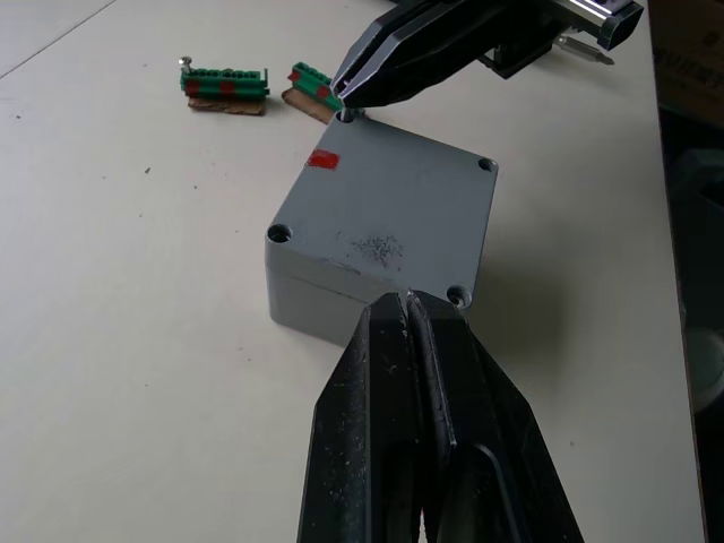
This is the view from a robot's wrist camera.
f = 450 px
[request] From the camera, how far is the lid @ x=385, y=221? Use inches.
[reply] 6.3
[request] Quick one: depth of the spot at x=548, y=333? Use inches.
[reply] 8.5
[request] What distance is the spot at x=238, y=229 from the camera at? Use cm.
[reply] 21.9
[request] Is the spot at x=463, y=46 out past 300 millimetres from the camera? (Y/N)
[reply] N.
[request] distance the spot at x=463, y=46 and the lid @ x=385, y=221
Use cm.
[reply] 7.3
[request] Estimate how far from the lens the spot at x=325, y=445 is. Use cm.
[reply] 6.0
